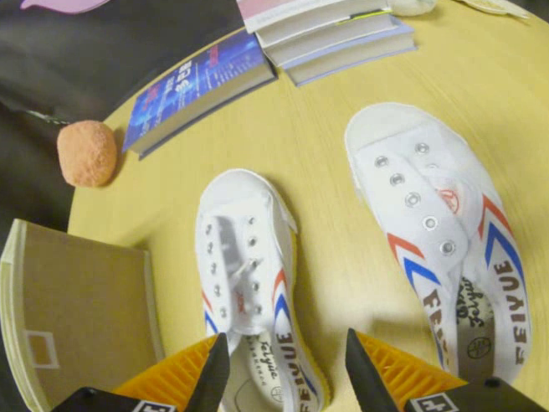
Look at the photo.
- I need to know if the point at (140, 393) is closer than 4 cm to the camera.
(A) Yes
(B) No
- B
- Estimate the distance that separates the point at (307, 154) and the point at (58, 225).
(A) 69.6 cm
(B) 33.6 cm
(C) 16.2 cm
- A
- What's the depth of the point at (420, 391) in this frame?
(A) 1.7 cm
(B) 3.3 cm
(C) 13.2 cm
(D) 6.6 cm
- D
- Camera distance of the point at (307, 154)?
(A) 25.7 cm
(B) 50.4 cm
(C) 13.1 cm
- A
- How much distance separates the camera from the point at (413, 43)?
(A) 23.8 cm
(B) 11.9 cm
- A
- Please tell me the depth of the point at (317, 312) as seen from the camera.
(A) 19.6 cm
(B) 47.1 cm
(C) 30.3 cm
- A
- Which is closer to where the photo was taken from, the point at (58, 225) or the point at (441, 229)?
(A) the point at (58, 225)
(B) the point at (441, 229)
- B
